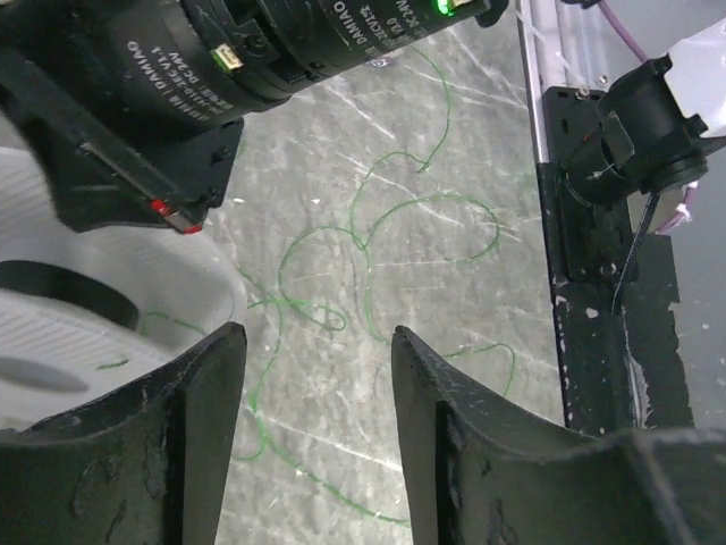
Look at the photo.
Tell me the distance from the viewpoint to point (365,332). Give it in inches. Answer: about 16.2 in
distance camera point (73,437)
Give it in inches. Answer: about 2.6 in
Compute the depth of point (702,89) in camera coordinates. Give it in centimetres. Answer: about 32.3 cm
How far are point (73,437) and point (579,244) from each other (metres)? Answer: about 0.461 m
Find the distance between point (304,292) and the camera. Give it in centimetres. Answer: about 41.0 cm
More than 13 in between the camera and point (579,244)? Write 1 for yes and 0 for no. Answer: 1
